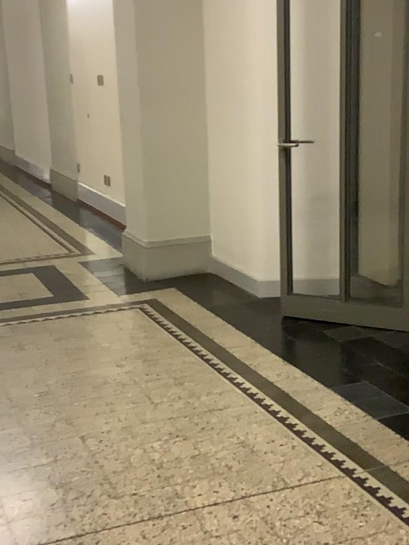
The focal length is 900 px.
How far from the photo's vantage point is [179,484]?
11.0ft

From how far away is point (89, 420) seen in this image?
13.0 ft

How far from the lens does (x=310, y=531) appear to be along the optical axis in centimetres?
297

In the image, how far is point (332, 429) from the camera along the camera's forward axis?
378 centimetres

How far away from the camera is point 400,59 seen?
4852 mm

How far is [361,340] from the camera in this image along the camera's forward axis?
4.90 m
